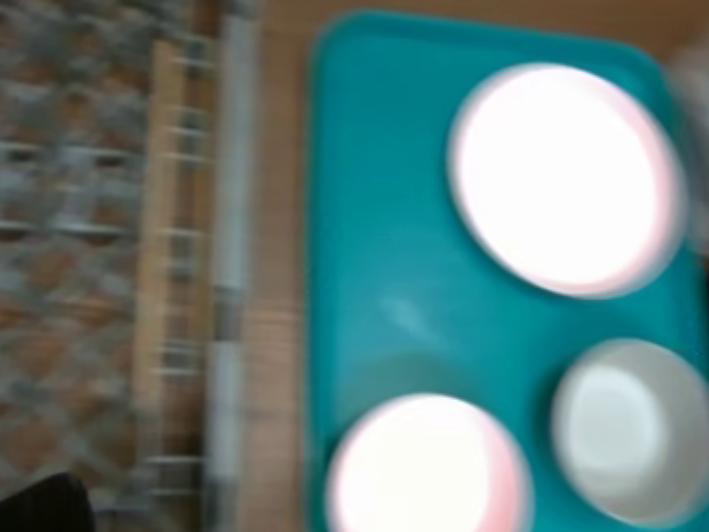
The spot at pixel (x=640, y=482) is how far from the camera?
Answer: 455 millimetres.
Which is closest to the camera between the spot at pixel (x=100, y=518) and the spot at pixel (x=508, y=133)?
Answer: The spot at pixel (x=100, y=518).
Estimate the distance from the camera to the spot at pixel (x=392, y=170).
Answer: 492 millimetres.
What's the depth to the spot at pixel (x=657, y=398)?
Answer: 471 millimetres.
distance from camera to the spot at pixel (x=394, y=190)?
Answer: 489 millimetres.
